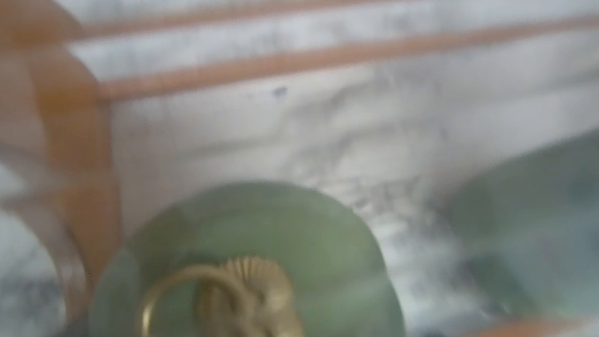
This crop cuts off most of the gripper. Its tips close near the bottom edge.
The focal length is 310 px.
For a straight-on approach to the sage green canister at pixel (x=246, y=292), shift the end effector 3 millimeters to the left and 32 millimeters up.
